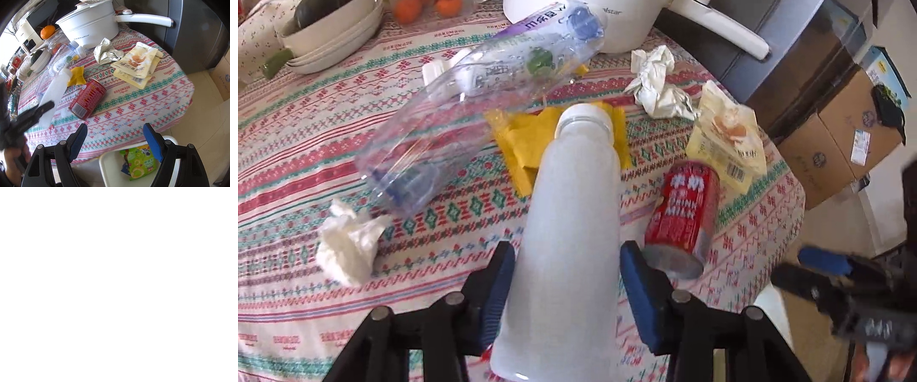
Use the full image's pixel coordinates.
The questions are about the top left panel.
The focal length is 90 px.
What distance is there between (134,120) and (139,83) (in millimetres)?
86

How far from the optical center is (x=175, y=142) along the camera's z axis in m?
0.18

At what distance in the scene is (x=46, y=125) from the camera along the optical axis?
16.4cm

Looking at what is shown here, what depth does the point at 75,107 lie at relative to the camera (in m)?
0.16

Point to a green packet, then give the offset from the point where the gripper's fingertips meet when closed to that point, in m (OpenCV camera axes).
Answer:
(139, 162), offset (0.102, 0.228, 0.177)

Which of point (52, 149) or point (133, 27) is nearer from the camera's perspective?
point (52, 149)

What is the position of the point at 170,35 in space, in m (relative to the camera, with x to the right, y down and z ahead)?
(0.221, -0.266, 0.232)

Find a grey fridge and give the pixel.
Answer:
[194,36]

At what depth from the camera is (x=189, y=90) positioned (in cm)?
15.0

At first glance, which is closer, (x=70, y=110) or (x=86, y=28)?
(x=70, y=110)

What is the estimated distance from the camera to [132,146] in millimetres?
205

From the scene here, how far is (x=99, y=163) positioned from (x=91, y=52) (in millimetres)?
376

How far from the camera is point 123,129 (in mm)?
175

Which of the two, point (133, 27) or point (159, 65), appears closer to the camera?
point (159, 65)

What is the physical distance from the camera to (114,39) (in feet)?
0.96

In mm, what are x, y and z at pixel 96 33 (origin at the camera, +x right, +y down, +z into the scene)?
(-65, -228, 229)

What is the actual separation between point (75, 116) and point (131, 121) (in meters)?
0.14

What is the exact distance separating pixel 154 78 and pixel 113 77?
4.25 inches

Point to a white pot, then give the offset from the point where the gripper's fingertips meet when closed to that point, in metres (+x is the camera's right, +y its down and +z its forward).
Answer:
(91, 27), offset (-0.076, -0.271, 0.072)

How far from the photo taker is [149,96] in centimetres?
19.0

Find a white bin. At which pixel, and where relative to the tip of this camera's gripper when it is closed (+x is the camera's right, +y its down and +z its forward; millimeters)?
[106,162], offset (-29, 148, 91)
